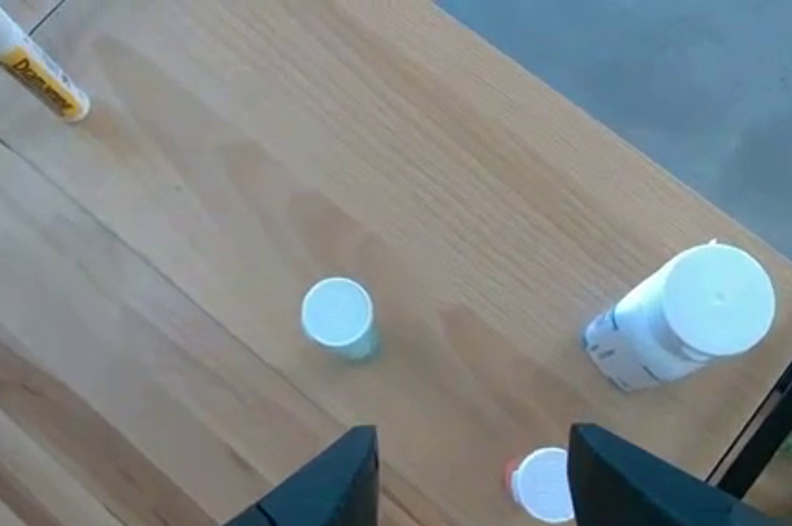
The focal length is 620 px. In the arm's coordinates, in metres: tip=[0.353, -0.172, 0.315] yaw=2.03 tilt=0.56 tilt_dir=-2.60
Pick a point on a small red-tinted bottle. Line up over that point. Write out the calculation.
Small red-tinted bottle: at (541, 486)
Going straight down, the gripper lands at: (469, 460)
Error right in the image ≈ 0.024 m
Error up in the image ≈ -0.010 m
Image right, in the arm's axes = (cos(yaw), sin(yaw)) = (cos(2.03), sin(2.03)) = (-0.443, 0.896)
Image up, in the arm's axes = (-sin(yaw), cos(yaw)) = (-0.896, -0.443)
Move = error right * image right + error up * image up = 0.024 * (-0.443, 0.896) + (-0.010) * (-0.896, -0.443) = (-0.002, 0.026) m
New position = tip + move = (0.353, -0.172) + (-0.002, 0.026) = (0.351, -0.146) m
Distance to move = sqrt((-0.002)^2 + 0.026^2) = 0.026 m
Lined up to begin with (within 0.02 m)? 0.026 >= 0.02, so no
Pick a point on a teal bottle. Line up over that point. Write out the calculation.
Teal bottle: at (340, 317)
Going straight down, the gripper lands at: (469, 460)
Error right in the image ≈ -0.048 m
Error up in the image ≈ 0.052 m
Image right, in the arm's axes = (cos(yaw), sin(yaw)) = (cos(2.03), sin(2.03)) = (-0.443, 0.896)
Image up, in the arm's axes = (-sin(yaw), cos(yaw)) = (-0.896, -0.443)
Move = error right * image right + error up * image up = -0.048 * (-0.443, 0.896) + 0.052 * (-0.896, -0.443) = (-0.025, -0.066) m
New position = tip + move = (0.353, -0.172) + (-0.025, -0.066) = (0.328, -0.238) m
Distance to move = sqrt((-0.025)^2 + (-0.066)^2) = 0.071 m
Lined up to begin with (within 0.02 m)? 0.071 >= 0.02, so no
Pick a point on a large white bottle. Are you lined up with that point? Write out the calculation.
Large white bottle: at (684, 317)
Going straight down, the gripper lands at: (469, 460)
Error right in the image ≈ 0.071 m
Error up in the image ≈ 0.046 m
Image right, in the arm's axes = (cos(yaw), sin(yaw)) = (cos(2.03), sin(2.03)) = (-0.443, 0.896)
Image up, in the arm's axes = (-sin(yaw), cos(yaw)) = (-0.896, -0.443)
Move = error right * image right + error up * image up = 0.071 * (-0.443, 0.896) + 0.046 * (-0.896, -0.443) = (-0.073, 0.043) m
New position = tip + move = (0.353, -0.172) + (-0.073, 0.043) = (0.280, -0.129) m
Distance to move = sqrt((-0.073)^2 + 0.043^2) = 0.085 m
Lined up (within 0.02 m)? 0.085 >= 0.02, so no
